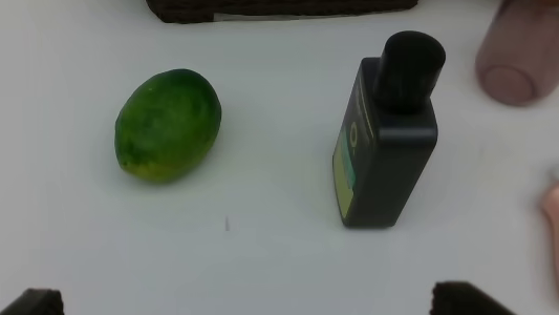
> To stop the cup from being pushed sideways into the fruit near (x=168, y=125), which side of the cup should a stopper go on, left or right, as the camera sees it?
left
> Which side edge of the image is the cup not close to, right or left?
left
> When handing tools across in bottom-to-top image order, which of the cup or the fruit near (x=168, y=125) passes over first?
the fruit
